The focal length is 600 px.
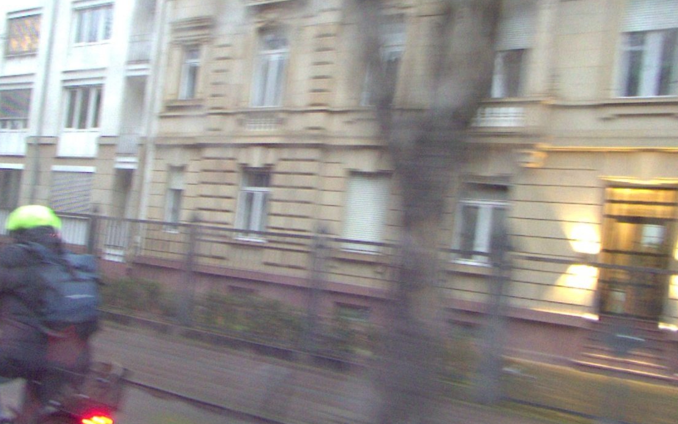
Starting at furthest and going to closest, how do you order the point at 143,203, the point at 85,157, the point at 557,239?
the point at 85,157, the point at 143,203, the point at 557,239

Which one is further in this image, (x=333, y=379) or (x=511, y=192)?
(x=511, y=192)

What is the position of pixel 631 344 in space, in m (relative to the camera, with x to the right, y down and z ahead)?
(3.48, 1.55, 7.62)

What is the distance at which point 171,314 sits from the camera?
10.8 meters

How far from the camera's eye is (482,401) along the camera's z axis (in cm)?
805

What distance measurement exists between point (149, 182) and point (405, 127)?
1587 cm

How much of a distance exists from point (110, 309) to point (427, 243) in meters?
2.37

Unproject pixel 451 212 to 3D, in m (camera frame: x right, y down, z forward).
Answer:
(0.79, 0.01, 4.45)

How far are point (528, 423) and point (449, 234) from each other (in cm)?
408

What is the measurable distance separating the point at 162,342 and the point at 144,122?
11422 millimetres

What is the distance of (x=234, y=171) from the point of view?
17.3 m

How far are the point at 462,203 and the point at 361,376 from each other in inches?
191

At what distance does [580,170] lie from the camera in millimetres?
13730

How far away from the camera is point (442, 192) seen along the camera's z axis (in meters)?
4.43

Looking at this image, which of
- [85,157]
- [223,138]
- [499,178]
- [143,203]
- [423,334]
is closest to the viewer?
[423,334]

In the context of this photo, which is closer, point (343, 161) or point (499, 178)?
point (499, 178)

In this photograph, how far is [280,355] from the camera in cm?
932

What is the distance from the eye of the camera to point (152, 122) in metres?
19.1

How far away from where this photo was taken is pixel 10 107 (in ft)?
73.5

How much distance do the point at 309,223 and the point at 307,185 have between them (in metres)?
0.97

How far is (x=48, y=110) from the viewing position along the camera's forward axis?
2123 cm

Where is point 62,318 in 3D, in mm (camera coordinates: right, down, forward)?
(-1273, 468, 2633)

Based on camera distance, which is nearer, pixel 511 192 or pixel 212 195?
pixel 511 192
